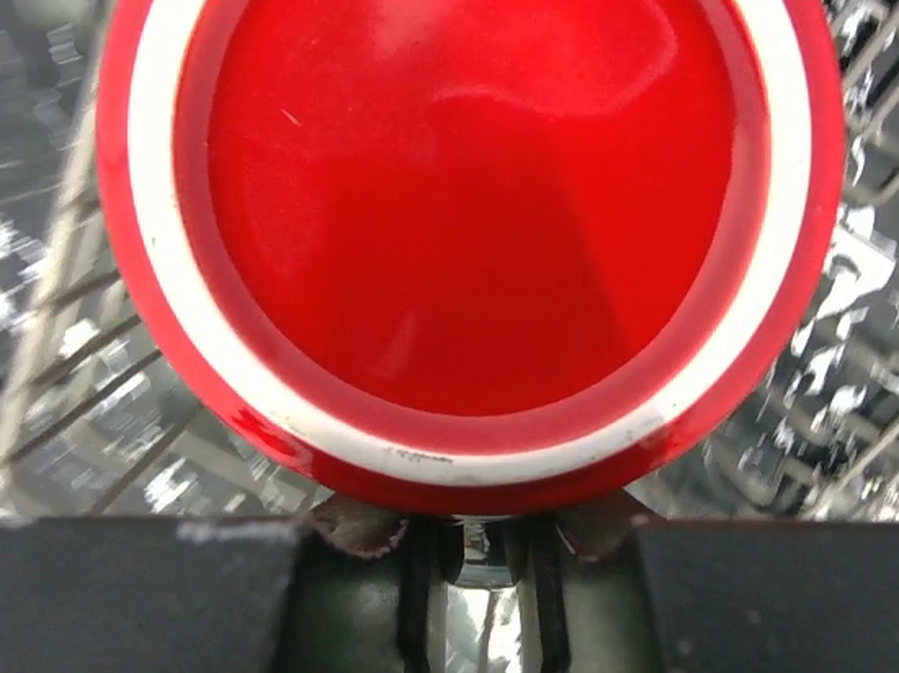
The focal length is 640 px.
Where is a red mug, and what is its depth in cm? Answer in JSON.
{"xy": [471, 203], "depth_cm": 7.6}
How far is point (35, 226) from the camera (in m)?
0.254
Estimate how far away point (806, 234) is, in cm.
7.2
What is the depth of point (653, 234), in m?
0.075
